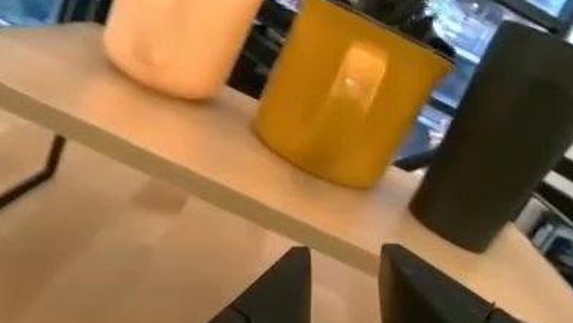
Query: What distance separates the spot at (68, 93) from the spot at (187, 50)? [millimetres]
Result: About 76 mm.
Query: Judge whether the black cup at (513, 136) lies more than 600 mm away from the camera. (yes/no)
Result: No
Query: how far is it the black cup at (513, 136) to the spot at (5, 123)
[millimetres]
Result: Around 454 mm, point to point.
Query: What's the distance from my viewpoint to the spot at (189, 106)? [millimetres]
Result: The camera is 306 mm from the spot at (189, 106).
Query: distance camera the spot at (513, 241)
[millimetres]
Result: It's roughly 359 mm from the lens.
